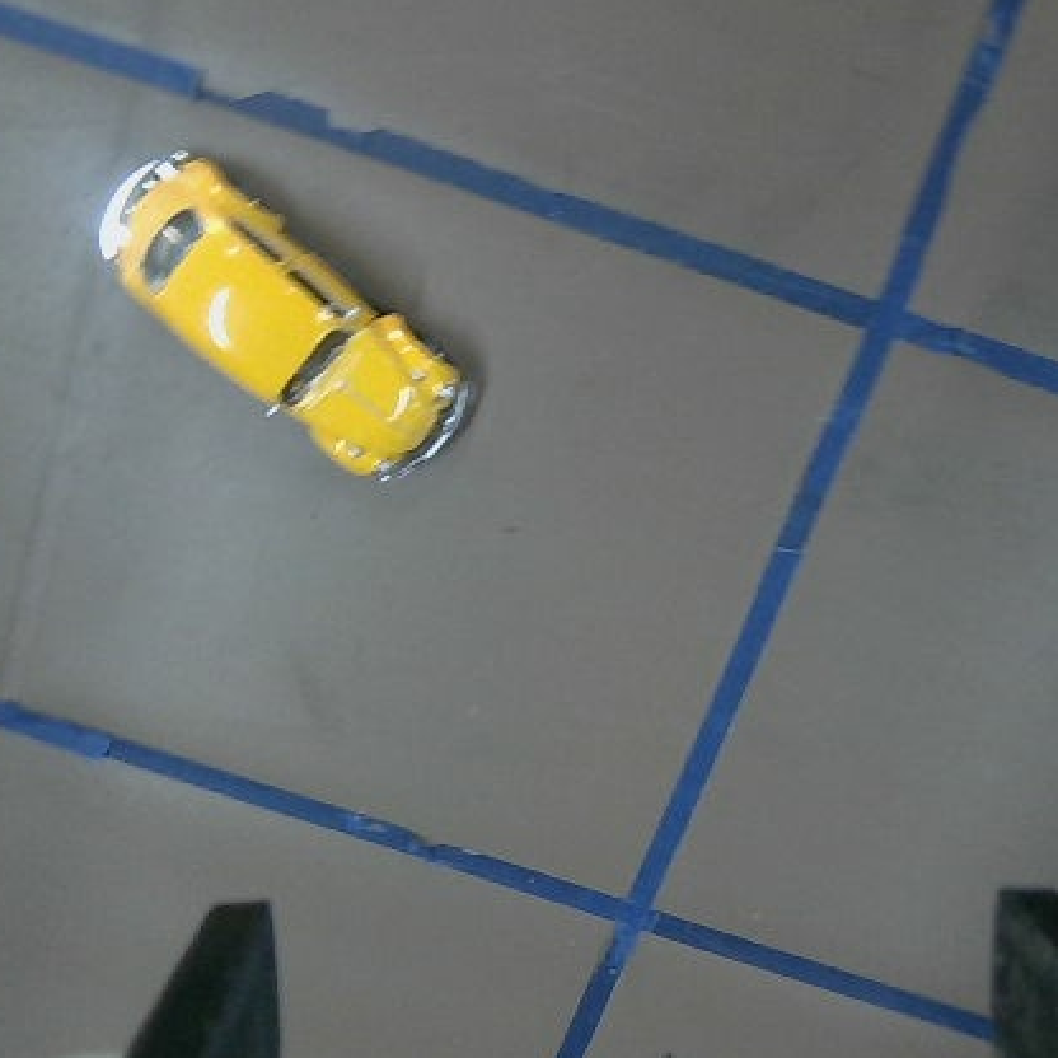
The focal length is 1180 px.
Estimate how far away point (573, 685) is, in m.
0.43
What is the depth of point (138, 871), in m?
0.45
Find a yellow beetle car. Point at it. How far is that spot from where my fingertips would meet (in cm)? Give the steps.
Where the fingertips would meet: at (626, 924), depth ≈ 16.0 cm
Yellow beetle car: at (204, 255), depth ≈ 35.3 cm
Forward = object depth - fingertip depth = 35.3 - 16.0 = 19.3 cm
Right of the fingertips ≈ -11.2 cm
Down from the fingertips ≈ -13.0 cm
Distance = √(forward² + right² + down²) = √(19.3² + (-11.2)² + (-13.0)²) = 25.8 cm
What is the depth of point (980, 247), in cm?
38.1
